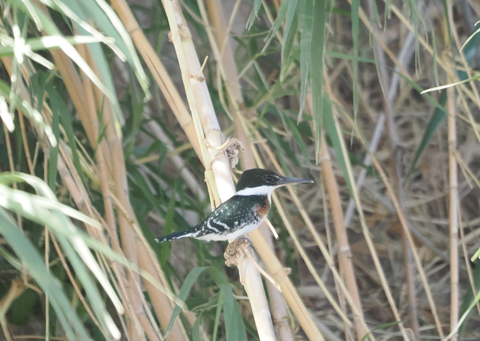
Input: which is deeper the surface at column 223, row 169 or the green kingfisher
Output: In terms of distance to the camera, between the surface at column 223, row 169 and the green kingfisher the larger belongs to the green kingfisher.
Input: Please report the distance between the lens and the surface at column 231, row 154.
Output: The surface at column 231, row 154 has a depth from the camera of 81 cm.
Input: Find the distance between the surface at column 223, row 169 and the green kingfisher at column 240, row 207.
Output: The direct distance between the surface at column 223, row 169 and the green kingfisher at column 240, row 207 works out to 14 cm.
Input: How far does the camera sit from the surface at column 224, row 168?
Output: The z-distance from the camera to the surface at column 224, row 168 is 78 cm.
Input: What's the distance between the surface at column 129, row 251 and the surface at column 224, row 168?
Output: Measured point to point, the surface at column 129, row 251 and the surface at column 224, row 168 are 18 cm apart.
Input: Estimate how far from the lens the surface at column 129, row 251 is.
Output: The range from the camera to the surface at column 129, row 251 is 90 cm.
